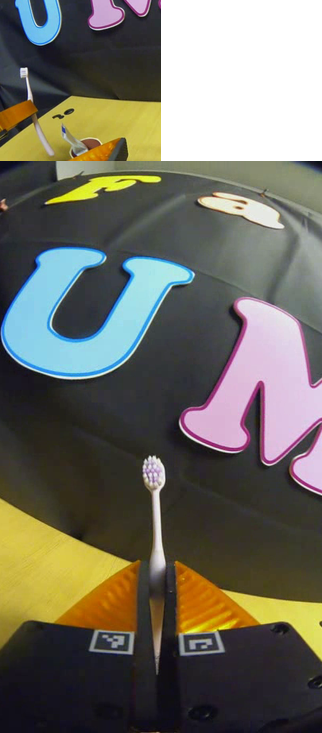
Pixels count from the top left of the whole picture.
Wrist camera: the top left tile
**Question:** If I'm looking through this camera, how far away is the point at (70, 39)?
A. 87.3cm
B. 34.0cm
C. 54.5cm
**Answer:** C. 54.5cm

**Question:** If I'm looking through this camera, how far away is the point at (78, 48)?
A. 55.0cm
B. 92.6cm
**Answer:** A. 55.0cm

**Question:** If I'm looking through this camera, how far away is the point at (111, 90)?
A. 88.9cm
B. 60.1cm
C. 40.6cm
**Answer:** B. 60.1cm

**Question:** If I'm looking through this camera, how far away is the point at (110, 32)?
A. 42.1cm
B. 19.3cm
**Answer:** A. 42.1cm

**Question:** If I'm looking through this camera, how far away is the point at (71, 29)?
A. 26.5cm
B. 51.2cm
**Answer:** B. 51.2cm

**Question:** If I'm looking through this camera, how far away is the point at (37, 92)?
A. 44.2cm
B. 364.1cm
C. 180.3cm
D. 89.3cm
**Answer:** D. 89.3cm

